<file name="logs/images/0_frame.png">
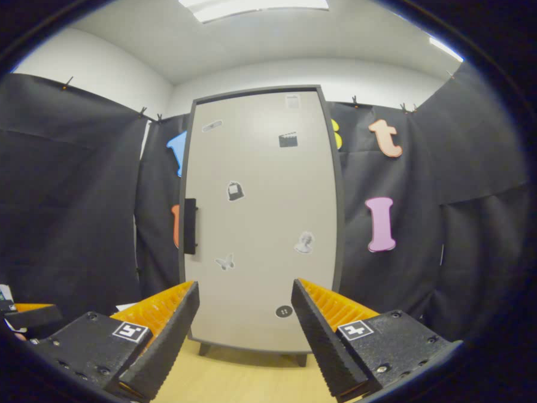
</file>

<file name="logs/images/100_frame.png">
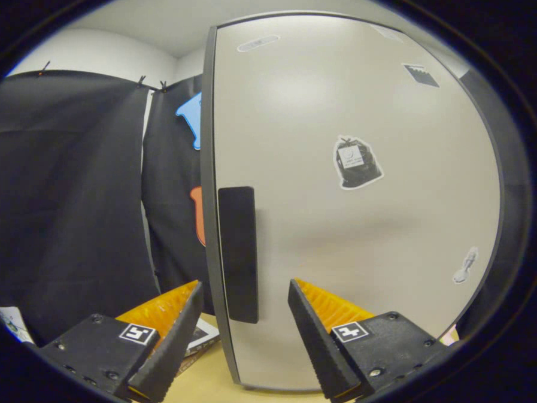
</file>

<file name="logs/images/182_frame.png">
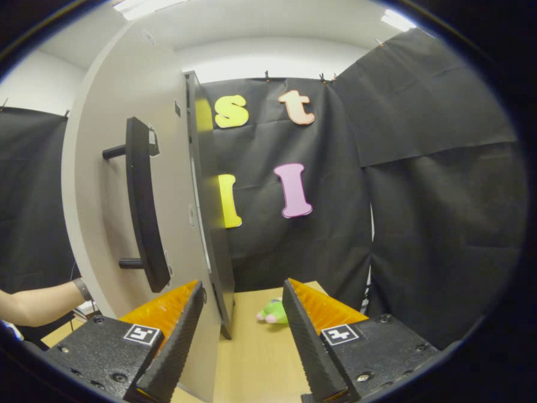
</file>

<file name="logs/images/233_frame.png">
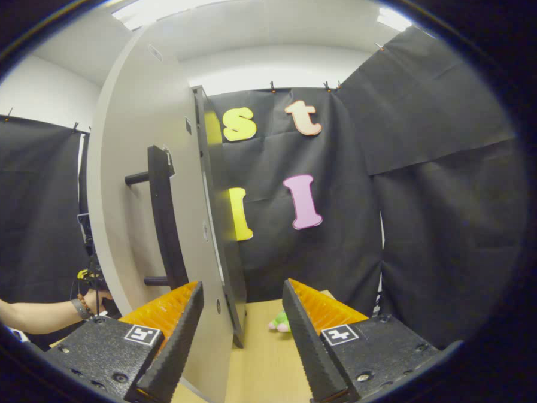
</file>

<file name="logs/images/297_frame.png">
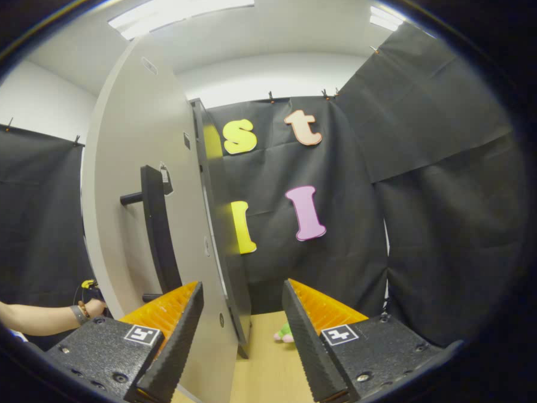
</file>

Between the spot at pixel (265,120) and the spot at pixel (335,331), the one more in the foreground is the spot at pixel (335,331).
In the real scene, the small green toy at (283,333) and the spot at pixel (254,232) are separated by 0.59 meters, point to point.
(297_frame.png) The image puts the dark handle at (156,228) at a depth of 0.12 meters.
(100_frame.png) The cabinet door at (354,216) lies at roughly 0.15 meters from the camera.
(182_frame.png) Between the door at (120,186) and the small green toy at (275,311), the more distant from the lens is the small green toy.
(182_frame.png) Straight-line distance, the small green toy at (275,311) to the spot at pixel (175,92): 0.68 meters.
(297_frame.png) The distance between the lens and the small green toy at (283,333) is 0.46 meters.
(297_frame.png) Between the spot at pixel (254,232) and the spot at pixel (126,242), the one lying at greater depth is the spot at pixel (254,232).
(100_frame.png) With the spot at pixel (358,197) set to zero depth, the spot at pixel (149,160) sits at 0.64 meters.
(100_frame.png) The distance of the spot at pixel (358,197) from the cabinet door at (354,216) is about 0.02 meters.
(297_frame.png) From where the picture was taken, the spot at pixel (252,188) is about 1.02 meters away.
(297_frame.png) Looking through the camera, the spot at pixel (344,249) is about 0.95 meters away.
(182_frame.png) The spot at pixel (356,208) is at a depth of 0.99 meters.
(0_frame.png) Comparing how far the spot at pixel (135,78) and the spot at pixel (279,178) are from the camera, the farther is the spot at pixel (135,78).
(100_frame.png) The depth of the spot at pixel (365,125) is 0.14 meters.
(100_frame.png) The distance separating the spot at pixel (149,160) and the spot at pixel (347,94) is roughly 0.92 meters.
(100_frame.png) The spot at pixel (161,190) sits 0.78 meters from the camera.
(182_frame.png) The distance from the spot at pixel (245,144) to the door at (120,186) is 0.93 meters.
